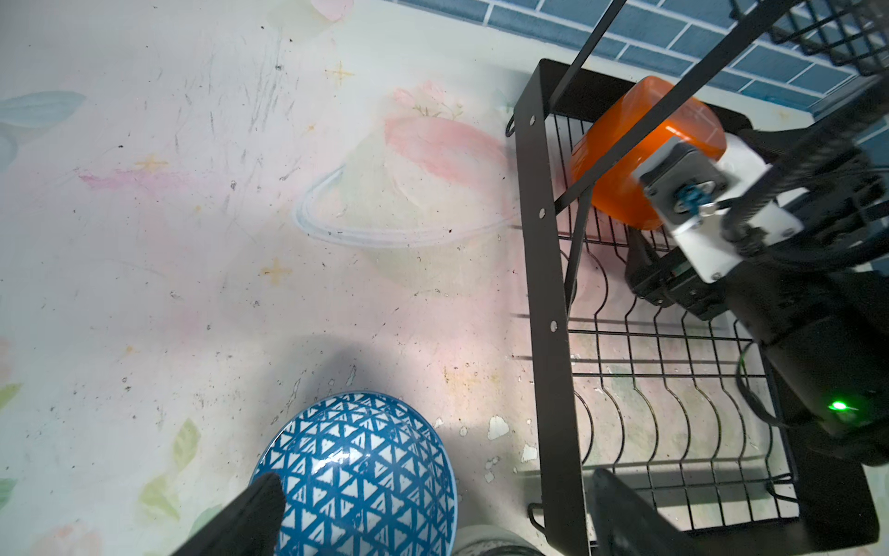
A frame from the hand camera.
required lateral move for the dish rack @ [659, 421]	Right
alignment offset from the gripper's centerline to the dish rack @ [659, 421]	22.1 cm to the right and 15.2 cm down
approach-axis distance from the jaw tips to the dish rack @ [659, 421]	15.9 cm
